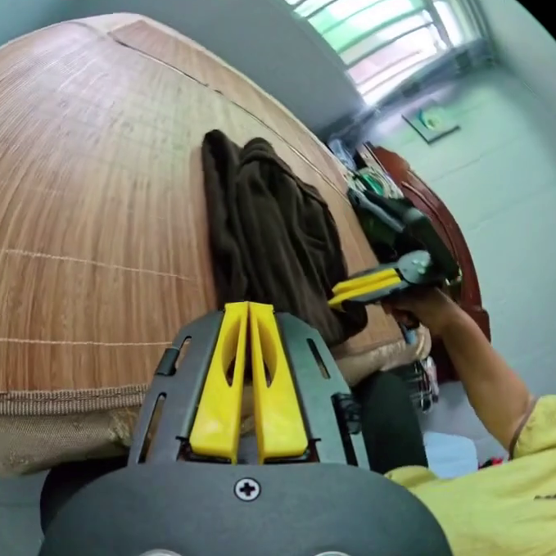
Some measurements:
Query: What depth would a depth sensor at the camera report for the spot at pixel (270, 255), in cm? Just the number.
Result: 26.0
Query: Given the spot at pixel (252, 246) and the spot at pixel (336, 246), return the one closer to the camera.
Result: spot at pixel (252, 246)
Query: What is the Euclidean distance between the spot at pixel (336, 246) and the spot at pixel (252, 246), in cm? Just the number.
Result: 22.4
